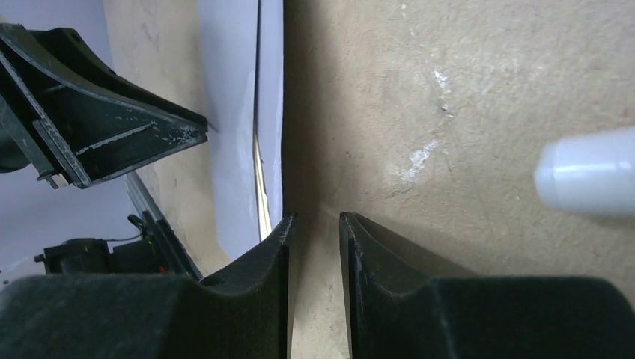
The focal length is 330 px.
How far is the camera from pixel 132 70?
0.47 meters

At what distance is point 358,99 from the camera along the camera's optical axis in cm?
13.3

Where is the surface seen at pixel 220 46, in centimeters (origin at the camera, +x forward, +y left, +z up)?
(22.0, 7.0, 9.4)

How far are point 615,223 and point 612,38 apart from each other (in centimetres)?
4.2

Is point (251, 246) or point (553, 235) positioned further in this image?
point (251, 246)

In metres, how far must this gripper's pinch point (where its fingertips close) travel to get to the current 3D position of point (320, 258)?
0.03

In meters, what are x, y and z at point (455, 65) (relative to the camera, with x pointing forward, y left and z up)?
(0.099, -0.041, 0.036)

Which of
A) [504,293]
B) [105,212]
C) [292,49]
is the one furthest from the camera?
[105,212]

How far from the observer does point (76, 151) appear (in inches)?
8.24

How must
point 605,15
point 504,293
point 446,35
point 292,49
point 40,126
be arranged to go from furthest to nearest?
1. point 40,126
2. point 292,49
3. point 446,35
4. point 605,15
5. point 504,293

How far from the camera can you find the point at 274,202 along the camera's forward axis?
182 mm

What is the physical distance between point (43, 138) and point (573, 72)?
0.865ft

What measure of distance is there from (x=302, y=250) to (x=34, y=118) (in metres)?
0.18

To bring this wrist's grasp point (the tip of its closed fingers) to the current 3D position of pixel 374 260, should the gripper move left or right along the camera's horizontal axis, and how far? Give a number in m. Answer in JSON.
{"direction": "right", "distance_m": 0.017}

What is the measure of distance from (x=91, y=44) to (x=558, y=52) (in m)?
0.74

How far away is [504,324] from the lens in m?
0.03

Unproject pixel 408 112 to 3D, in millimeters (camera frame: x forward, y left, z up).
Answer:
(116, -30, 25)

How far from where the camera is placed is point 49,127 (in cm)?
19.7

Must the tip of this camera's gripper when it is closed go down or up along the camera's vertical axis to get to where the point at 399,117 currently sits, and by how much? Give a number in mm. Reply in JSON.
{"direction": "up", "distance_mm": 51}

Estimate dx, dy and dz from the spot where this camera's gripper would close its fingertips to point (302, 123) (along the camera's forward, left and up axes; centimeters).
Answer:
(1.9, 0.9, 5.7)

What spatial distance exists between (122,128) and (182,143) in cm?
3.9

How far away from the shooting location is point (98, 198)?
2.340 ft

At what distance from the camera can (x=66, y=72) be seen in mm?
198

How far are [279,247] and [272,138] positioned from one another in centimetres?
8.2

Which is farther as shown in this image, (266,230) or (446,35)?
(266,230)

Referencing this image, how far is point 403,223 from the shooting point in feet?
0.42

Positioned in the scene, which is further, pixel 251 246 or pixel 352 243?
pixel 251 246
